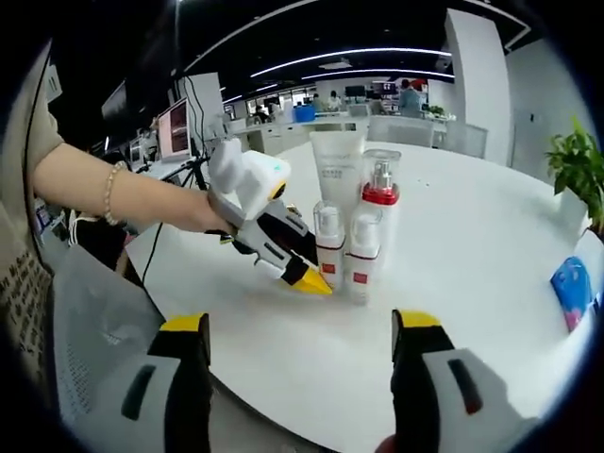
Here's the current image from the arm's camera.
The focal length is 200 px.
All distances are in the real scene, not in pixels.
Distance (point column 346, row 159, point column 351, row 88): 551 cm.
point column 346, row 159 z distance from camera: 20 cm.
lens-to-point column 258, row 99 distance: 477 cm.
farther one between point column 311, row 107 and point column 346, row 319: Point column 311, row 107.
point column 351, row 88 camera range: 419 cm.
